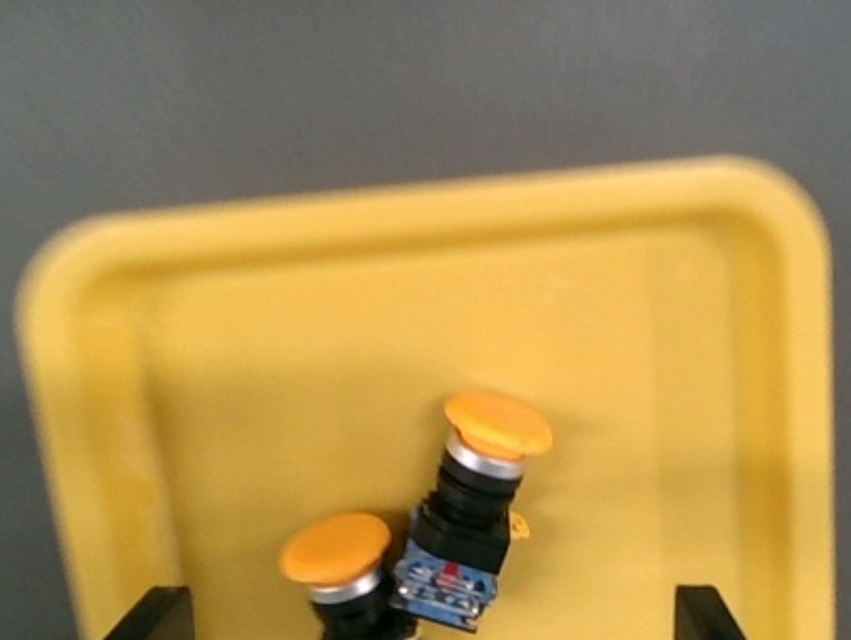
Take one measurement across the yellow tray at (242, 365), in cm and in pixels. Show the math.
Actual size ≈ 26.8 cm
Edges: (64, 550), (831, 478)
Size in the image = √((831 - 64)² + (550 - 478)²) = 770 px
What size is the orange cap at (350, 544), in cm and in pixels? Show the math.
Actual size ≈ 3.9 cm
Edges: (282, 574), (388, 528)
Size in the image = √((388 - 282)² + (574 - 528)²) = 116 px
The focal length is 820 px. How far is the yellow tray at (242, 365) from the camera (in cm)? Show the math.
Depth = focal length · actual size / size in the image = 820 · 26.8 / 770 = 28.5 cm
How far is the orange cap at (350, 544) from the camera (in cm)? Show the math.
Depth = focal length · actual size / size in the image = 820 · 3.9 / 116 = 27.6 cm
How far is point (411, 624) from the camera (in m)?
0.293
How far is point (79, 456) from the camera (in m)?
0.275
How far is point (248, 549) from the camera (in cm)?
31.5
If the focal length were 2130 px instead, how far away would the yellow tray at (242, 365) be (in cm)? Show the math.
Depth = focal length · actual size / size in the image = 2130 · 26.8 / 770 = 74.1 cm
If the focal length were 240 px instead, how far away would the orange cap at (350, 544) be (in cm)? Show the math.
Depth = focal length · actual size / size in the image = 240 · 3.9 / 116 = 8.1 cm
